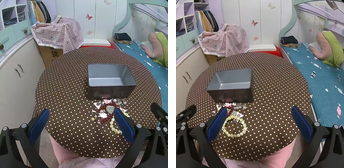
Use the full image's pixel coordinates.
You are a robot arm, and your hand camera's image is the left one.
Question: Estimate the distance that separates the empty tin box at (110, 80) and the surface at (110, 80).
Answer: ~2mm

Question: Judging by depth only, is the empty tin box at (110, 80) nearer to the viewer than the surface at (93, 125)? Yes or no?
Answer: no

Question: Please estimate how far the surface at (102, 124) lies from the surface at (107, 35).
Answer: ~1793mm

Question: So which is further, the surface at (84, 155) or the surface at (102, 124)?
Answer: the surface at (102, 124)

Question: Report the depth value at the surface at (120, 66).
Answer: ~266mm

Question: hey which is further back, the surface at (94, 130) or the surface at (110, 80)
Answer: the surface at (110, 80)

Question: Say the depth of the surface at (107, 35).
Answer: ~1466mm

